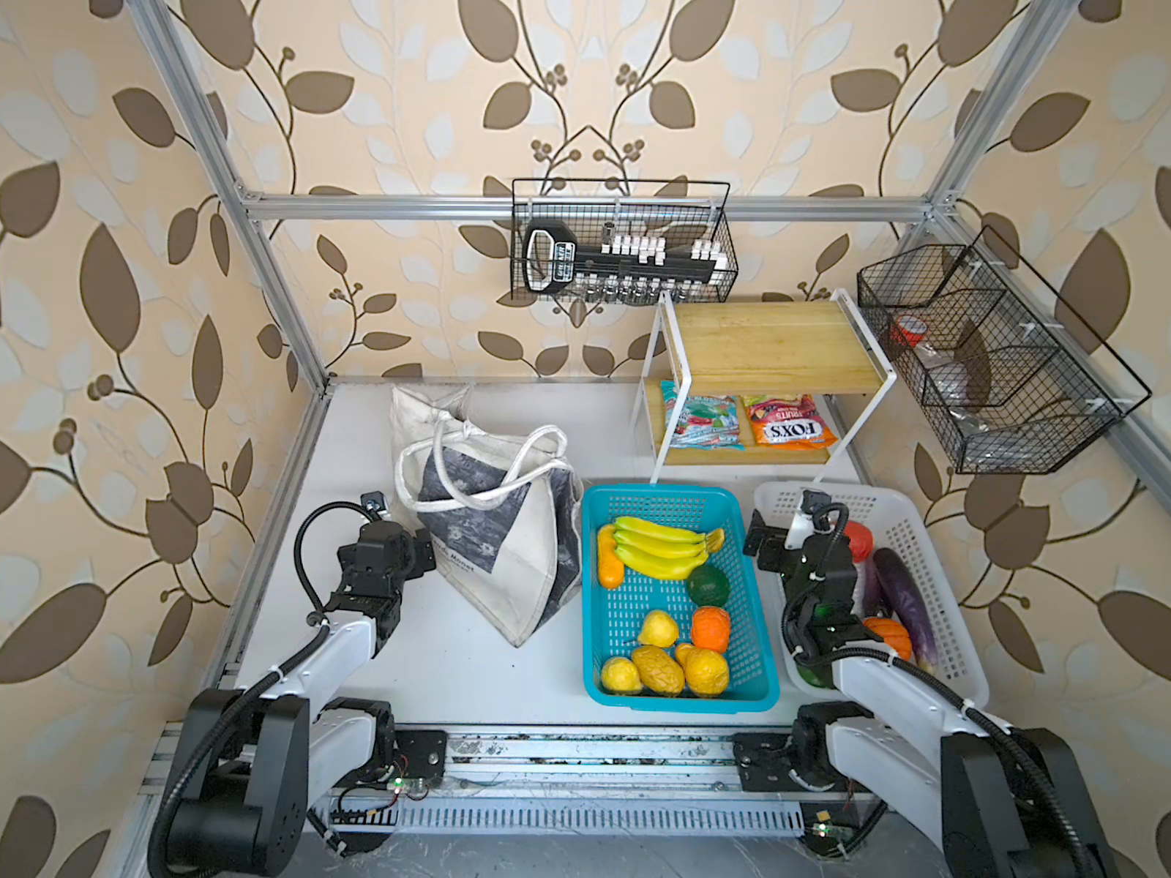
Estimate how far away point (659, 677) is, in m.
0.785
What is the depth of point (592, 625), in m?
0.774
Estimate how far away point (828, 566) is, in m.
0.648
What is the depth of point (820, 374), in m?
0.779
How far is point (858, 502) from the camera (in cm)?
93.1
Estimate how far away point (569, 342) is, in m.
1.187
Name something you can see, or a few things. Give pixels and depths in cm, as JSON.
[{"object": "yellow round lemon", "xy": [707, 670], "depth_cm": 77.5}, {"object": "white wooden shelf rack", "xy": [719, 347], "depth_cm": 81.8}, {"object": "red green candy bag", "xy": [707, 422], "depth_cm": 90.5}, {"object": "small yellow lemon", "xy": [619, 674], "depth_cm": 77.9}, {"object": "orange Fox's candy bag", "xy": [780, 423], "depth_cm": 91.0}, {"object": "orange tangerine", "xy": [711, 627], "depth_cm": 81.8}]
